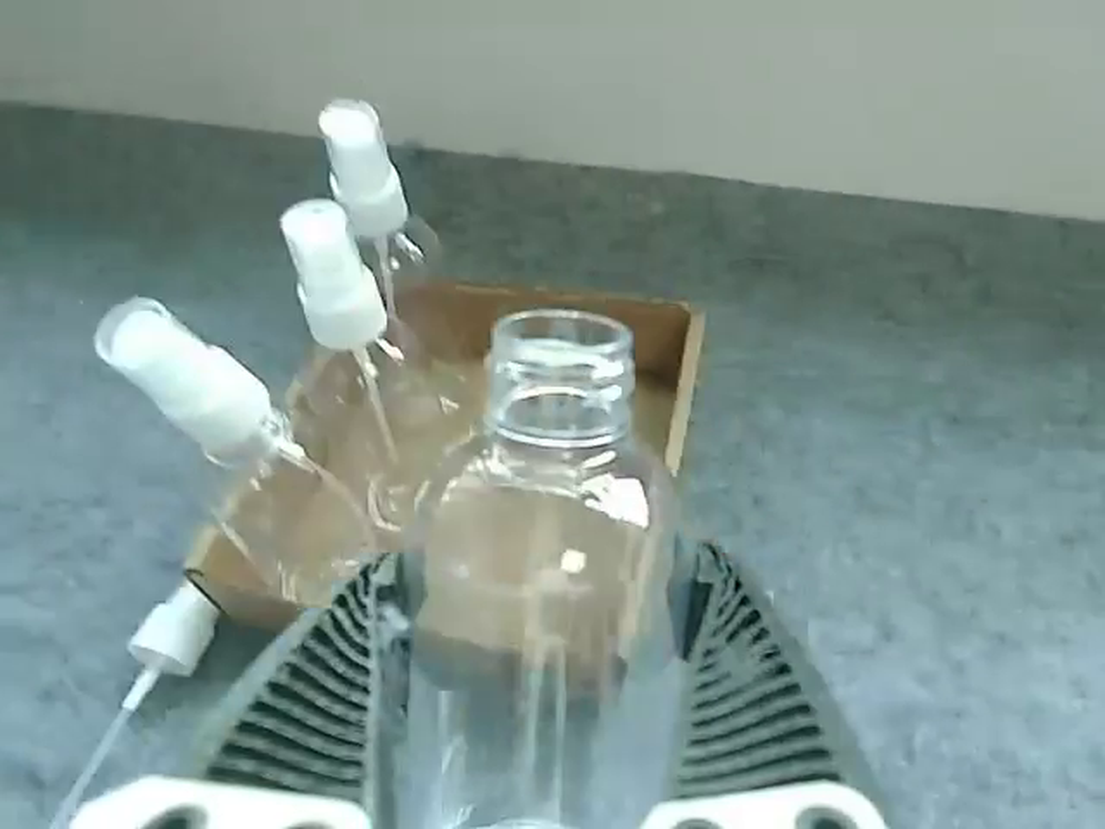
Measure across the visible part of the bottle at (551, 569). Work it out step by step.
True span: about 4.8 cm
Endpoints: (401, 567), (689, 572)
Span in the image = sqrt((689 - 401)^2 + (572 - 567)^2) = 288 px
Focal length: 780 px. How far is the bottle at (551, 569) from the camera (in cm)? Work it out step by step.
Depth = focal length * true span / span in the image = 780 * 4.8 / 288 = 13.0 cm
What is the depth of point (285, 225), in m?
0.217
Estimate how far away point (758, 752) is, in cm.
9.4
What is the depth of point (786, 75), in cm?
39.4
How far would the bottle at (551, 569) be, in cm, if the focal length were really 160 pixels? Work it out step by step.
Depth = focal length * true span / span in the image = 160 * 4.8 / 288 = 2.7 cm
